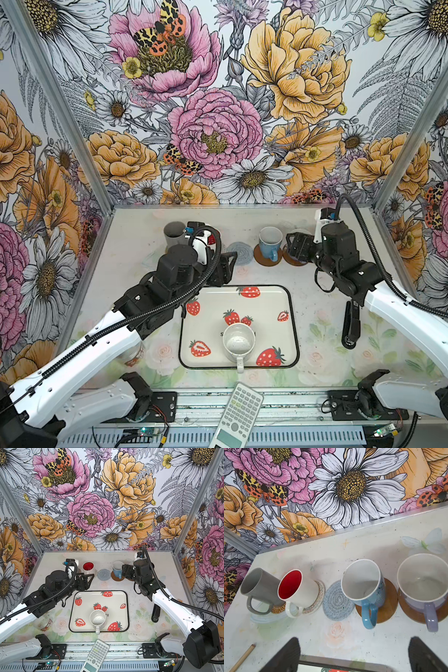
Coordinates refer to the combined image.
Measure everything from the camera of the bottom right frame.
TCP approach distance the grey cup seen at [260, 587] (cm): 27.3
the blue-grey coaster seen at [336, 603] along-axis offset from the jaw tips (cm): 24.8
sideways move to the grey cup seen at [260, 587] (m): left by 0.260
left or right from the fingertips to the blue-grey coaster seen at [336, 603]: left
